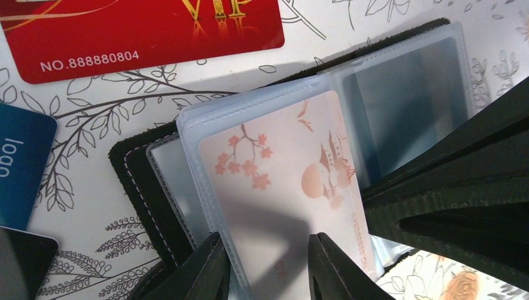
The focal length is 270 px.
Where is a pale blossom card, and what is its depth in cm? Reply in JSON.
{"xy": [278, 160], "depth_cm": 8.9}
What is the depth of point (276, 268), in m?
0.09
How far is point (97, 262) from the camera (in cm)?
8.9
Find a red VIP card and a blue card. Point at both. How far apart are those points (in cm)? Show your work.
Red VIP card: pixel (76, 39), depth ~ 8.1 cm
Blue card: pixel (28, 128), depth ~ 7.9 cm
Offset across the image ~ 3.0 cm
Depth offset = 8.1 - 7.9 = 0.2 cm
Straight-line distance = sqrt(offset across the image**2 + depth offset**2) = sqrt(3.0**2 + 0.2**2) = 3.0 cm
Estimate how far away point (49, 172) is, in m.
0.08
